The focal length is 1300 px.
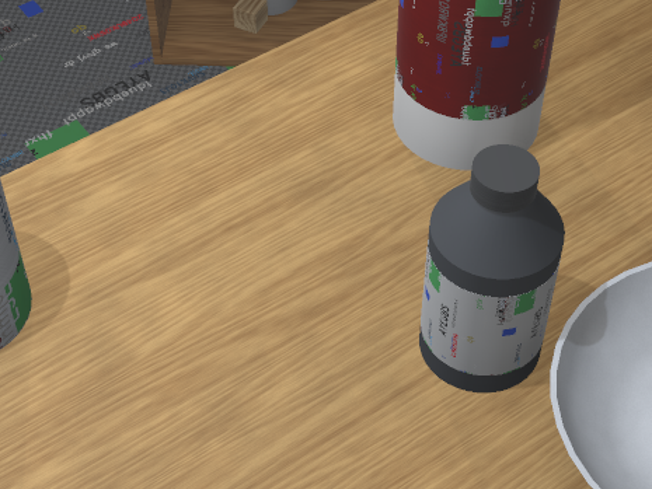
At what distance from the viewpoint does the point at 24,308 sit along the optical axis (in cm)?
66.9

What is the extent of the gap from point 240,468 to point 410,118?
237 mm

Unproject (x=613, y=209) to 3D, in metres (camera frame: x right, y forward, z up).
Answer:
(0.163, 0.733, 0.020)

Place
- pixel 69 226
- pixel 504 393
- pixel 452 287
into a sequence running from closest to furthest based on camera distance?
pixel 452 287 → pixel 504 393 → pixel 69 226

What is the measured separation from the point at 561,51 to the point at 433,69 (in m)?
0.151

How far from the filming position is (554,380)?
2.006ft

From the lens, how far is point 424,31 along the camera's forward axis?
0.693 metres

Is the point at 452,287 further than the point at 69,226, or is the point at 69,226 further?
the point at 69,226

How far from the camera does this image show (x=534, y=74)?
71.5cm

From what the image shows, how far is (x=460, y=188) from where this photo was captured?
59.9cm

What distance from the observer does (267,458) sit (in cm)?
62.5

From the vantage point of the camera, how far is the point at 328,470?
0.621m

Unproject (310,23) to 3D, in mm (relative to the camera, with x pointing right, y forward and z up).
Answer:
(-27, 2297, 392)

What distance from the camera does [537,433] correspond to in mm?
635

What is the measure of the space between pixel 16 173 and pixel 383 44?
244mm

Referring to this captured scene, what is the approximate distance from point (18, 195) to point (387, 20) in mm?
266

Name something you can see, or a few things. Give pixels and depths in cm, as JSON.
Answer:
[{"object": "bottle", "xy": [490, 273], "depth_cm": 58.3}]
